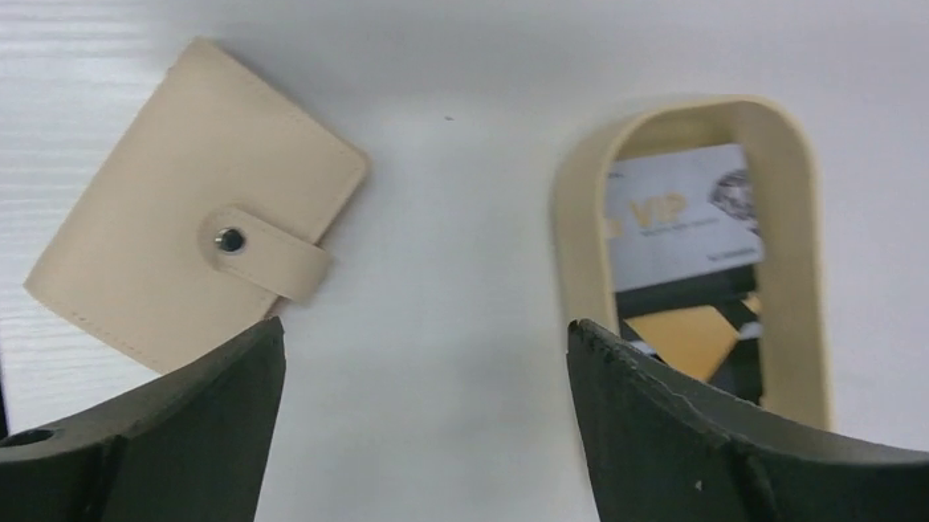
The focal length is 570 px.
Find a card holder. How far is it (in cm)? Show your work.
Position in the image: (182, 249)
Edge pixels: (122, 351), (295, 105)
Apparent span = sqrt((295 - 122)^2 + (351 - 105)^2) = 301 px
Actual span: about 10.3 cm
Distance = focal length * actual span / apparent span = 570 * 10.3 / 301 = 19.5 cm
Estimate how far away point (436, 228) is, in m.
0.24
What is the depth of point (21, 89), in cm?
19.6
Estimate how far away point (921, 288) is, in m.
0.31
